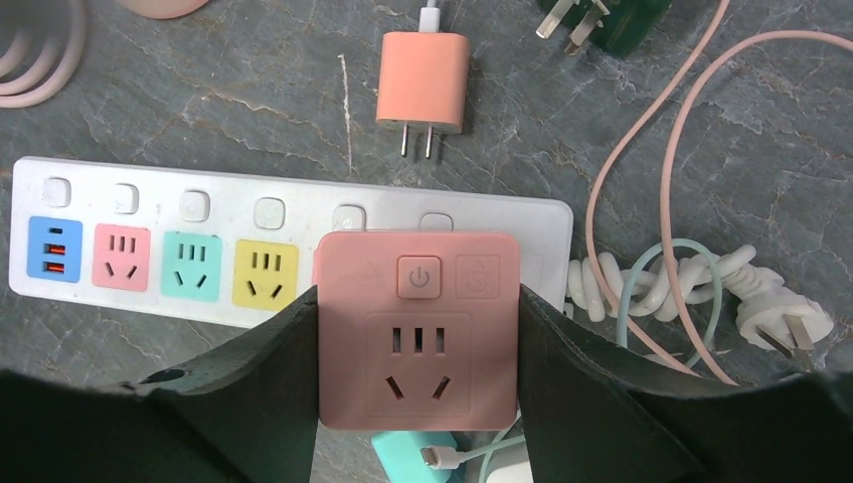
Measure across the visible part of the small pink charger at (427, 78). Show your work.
Physical size ≈ 4.2 cm
Endpoints: (380, 74), (467, 82)
Size in the image = √((467 − 380)² + (82 − 74)²) = 87 px
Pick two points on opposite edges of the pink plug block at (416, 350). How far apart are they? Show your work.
Physical size ≈ 5.7 cm
Endpoints: (416, 231), (416, 430)
Size in the image = 430 − 231 = 199 px
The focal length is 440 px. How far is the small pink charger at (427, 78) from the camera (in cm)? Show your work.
Depth = focal length × physical size ÷ size in the image = 440 × 4.2 ÷ 87 = 21.2 cm
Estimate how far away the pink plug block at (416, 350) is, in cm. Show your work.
Depth = focal length × physical size ÷ size in the image = 440 × 5.7 ÷ 199 = 12.6 cm
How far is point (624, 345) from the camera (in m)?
0.19
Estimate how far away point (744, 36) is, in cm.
20.6
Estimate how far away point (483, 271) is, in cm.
12.5
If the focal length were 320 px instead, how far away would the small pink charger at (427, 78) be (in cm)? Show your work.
Depth = focal length × physical size ÷ size in the image = 320 × 4.2 ÷ 87 = 15.4 cm
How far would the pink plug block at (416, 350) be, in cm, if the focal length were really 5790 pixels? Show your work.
Depth = focal length × physical size ÷ size in the image = 5790 × 5.7 ÷ 199 = 165.8 cm
